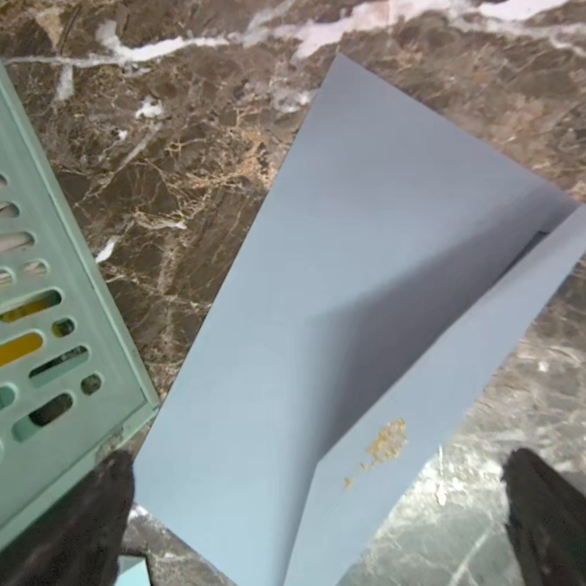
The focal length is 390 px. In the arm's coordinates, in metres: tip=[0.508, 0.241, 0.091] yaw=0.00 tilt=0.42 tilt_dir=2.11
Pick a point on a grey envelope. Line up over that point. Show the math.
Grey envelope: pixel (410, 252)
Spot straight below the gripper: (357, 362)
Gap right in the image ≈ 0.020 m
Gap up in the image ≈ 0.044 m
Image right, in the arm's axes = (cos(yaw), sin(yaw)) = (cos(0.00), sin(0.00)) = (1.000, 0.000)
Image up, in the arm's axes = (-sin(yaw), cos(yaw)) = (0.000, 1.000)
Move = gap right · image right + gap up · image up = 0.020 · (1.000, 0.000) + 0.044 · (0.000, 1.000) = (0.020, 0.044) m
Goal = tip + move = (0.508, 0.241) + (0.020, 0.044) = (0.528, 0.285) m
Distance to move = √(0.020² + 0.044²) = 0.048 m
Lined up before moving (within 0.02 m)? 0.048 ≥ 0.02, so no
